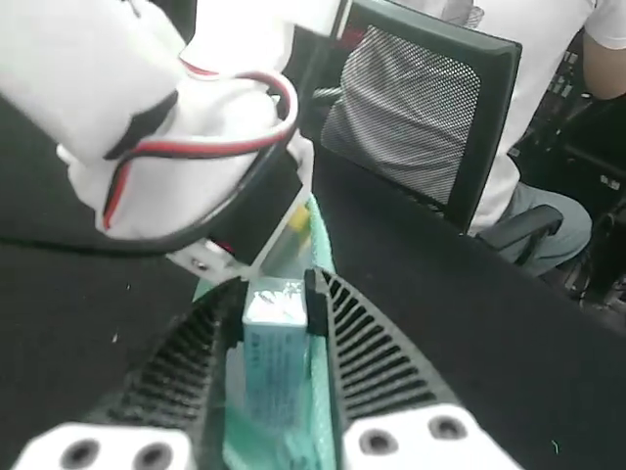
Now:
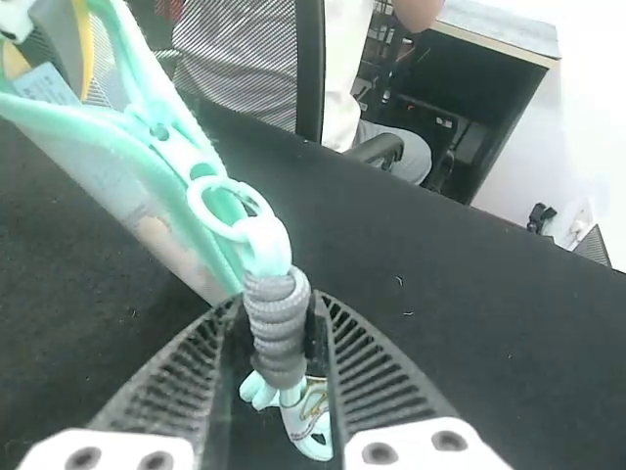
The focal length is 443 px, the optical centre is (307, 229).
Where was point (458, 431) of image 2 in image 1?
on the gripper
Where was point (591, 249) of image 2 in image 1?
out of view
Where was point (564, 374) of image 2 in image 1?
out of view
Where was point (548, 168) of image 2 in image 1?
out of view
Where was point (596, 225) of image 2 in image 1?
out of view
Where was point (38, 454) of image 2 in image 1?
on the gripper
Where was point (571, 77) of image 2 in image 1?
out of view
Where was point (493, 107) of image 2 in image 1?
out of view
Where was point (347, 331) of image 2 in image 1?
on the gripper
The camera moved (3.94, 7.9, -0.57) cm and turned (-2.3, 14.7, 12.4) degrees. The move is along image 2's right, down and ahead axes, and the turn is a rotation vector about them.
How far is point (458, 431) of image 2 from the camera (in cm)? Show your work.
Match in image 1: it moves with the camera, so can't triangulate
Depth by eye ≈ 7.9 cm
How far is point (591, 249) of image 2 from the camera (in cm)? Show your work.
Match in image 1: out of view, so can't triangulate
Depth by eye ≈ 99.6 cm
